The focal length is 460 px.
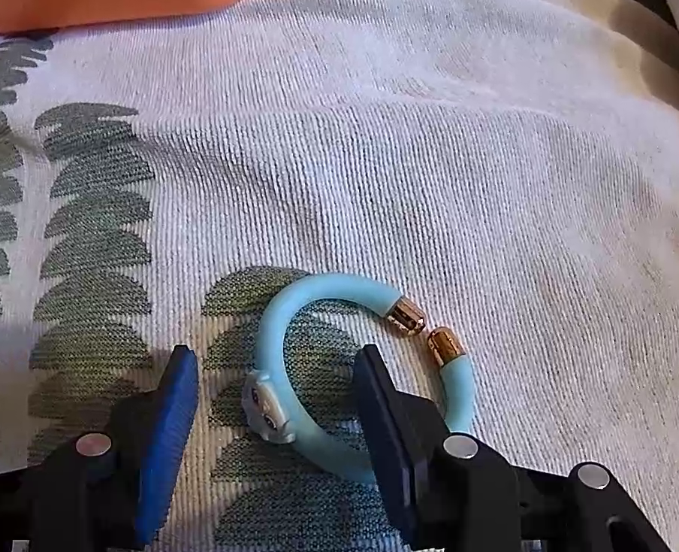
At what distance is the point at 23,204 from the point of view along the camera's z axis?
0.497 feet

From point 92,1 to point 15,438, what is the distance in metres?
0.199

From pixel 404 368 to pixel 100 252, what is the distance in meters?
0.102

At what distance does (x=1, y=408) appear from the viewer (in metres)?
0.117

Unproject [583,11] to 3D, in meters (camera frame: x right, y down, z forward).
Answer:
(0.150, -0.148, 0.214)

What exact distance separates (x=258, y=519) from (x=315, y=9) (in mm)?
208

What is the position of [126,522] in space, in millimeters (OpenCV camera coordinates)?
(-32, 40, 61)

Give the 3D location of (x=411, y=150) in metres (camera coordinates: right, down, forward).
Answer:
(0.025, -0.042, 0.154)

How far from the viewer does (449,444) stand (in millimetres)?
81

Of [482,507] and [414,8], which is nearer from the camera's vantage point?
[482,507]

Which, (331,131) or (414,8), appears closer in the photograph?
(331,131)

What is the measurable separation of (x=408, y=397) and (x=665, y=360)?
0.357ft

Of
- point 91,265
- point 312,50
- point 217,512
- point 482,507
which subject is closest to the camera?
point 482,507

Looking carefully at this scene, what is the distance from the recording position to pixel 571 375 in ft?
0.440

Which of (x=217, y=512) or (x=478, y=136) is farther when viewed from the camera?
(x=478, y=136)

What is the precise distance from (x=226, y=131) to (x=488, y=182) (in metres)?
0.091

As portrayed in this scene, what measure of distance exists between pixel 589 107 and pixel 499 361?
123mm

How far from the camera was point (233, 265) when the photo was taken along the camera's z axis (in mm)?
137

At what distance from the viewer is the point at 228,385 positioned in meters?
0.120

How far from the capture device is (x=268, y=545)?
3.85 inches

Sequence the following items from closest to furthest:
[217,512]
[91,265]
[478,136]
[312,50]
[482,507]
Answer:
1. [482,507]
2. [217,512]
3. [91,265]
4. [478,136]
5. [312,50]

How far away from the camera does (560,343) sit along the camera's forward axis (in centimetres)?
13.8

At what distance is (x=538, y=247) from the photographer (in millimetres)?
150
